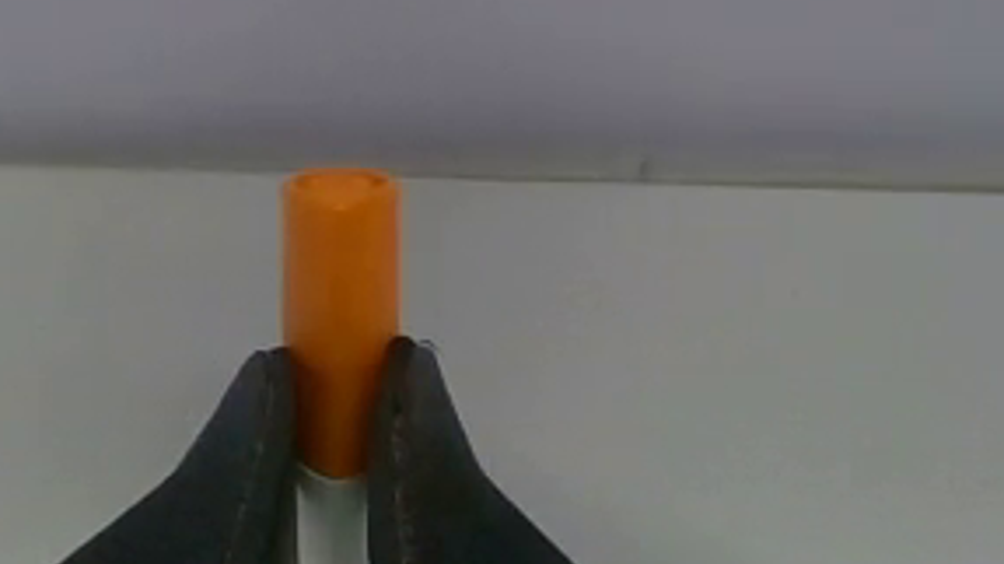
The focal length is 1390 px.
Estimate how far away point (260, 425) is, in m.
0.119
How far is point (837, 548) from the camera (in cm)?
35.0
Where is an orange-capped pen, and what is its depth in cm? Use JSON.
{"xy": [344, 274], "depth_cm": 14.0}
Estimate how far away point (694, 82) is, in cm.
38.9
